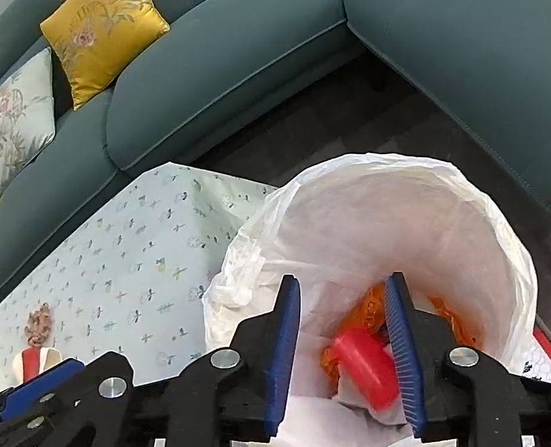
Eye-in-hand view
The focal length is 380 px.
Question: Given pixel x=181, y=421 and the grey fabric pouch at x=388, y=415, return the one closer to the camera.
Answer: pixel x=181, y=421

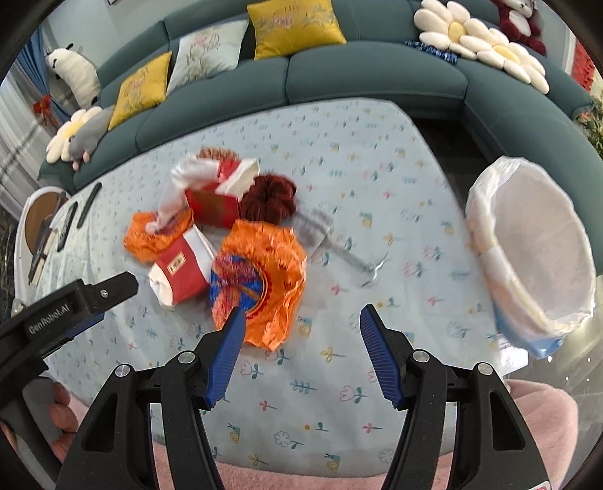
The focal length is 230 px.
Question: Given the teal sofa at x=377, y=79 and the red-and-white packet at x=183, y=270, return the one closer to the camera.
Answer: red-and-white packet

